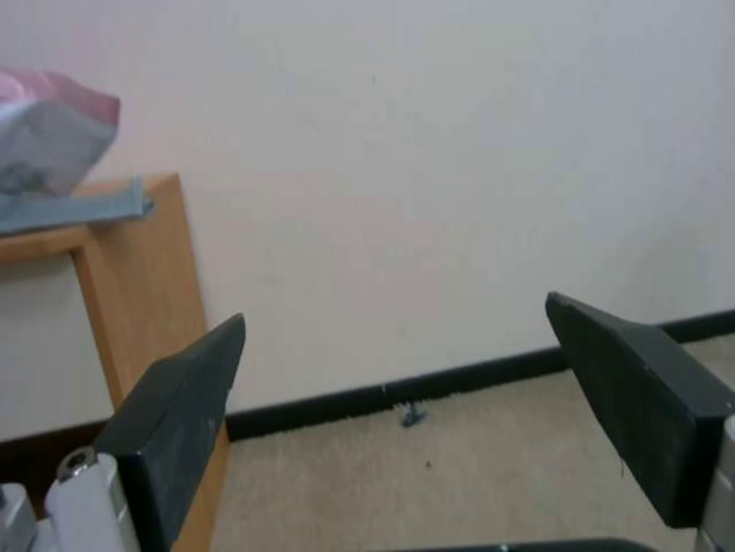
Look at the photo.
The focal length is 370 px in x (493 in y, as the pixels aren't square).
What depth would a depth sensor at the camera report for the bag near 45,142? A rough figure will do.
16 inches
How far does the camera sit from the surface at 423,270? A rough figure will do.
33 inches
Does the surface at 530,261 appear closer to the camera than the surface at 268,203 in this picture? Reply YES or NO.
NO
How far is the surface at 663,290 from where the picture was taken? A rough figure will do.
39 inches
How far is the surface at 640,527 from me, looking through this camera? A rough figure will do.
25 inches
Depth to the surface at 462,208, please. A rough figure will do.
33 inches
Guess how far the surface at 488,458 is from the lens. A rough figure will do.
31 inches
